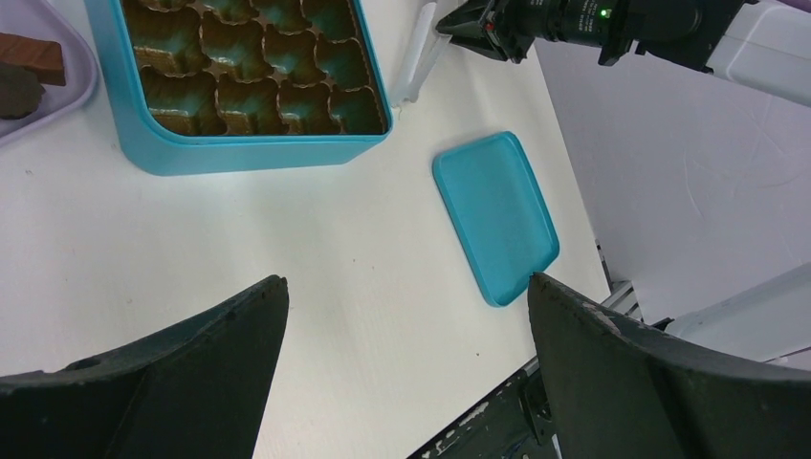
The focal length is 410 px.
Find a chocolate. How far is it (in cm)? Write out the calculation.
Location: (21, 88)
Edges: (21, 67), (21, 118)
Size in the image = 118 - 67 = 51 px
Actual size ≈ 2.7 cm
Distance = focal length * actual size / size in the image = 410 * 2.7 / 51 = 21.7 cm
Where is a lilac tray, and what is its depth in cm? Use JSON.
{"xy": [43, 29], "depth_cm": 23.8}
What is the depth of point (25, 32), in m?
0.233
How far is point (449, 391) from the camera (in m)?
0.395
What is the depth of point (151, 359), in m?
0.076
